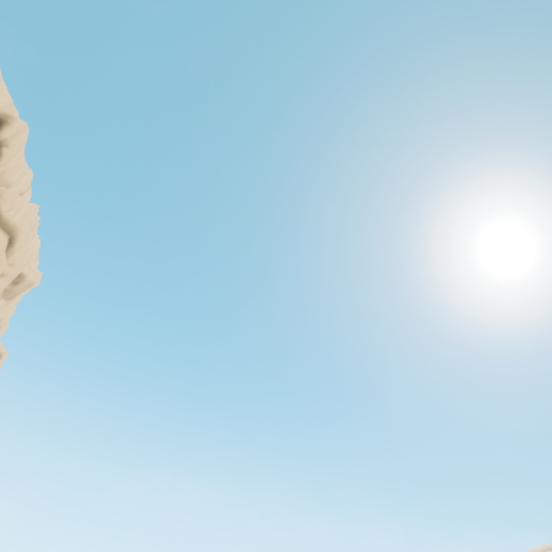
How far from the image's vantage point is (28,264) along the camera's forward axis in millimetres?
31981

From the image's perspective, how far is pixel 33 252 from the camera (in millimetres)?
34455

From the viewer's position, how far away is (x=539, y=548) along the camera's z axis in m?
29.8

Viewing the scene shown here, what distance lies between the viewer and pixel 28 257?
106 feet

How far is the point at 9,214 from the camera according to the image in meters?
28.1
